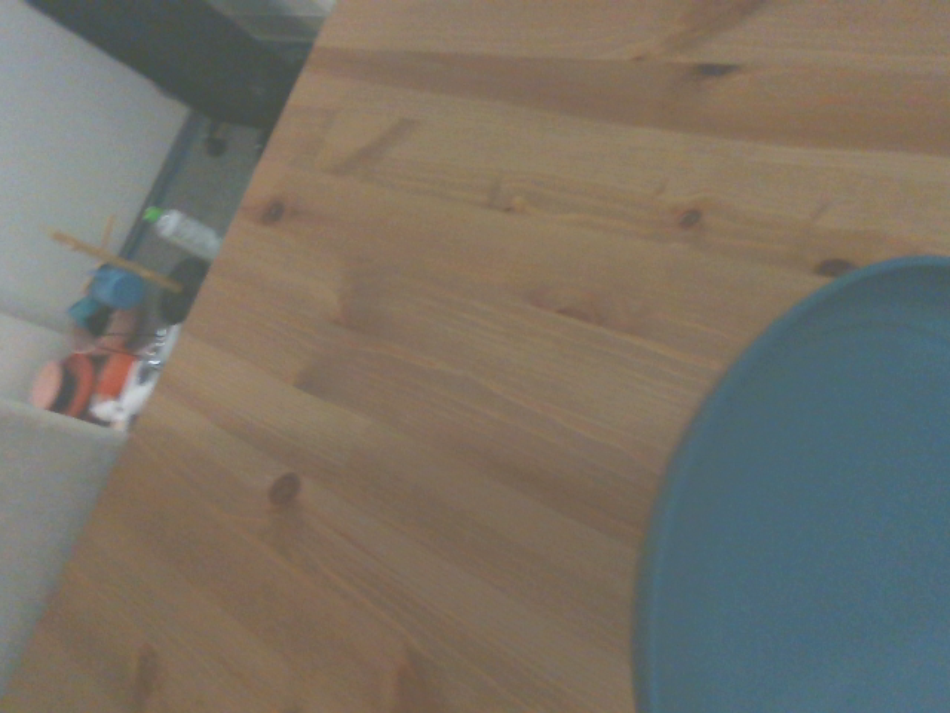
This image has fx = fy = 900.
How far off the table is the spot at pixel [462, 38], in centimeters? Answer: It's 0.0 cm up.
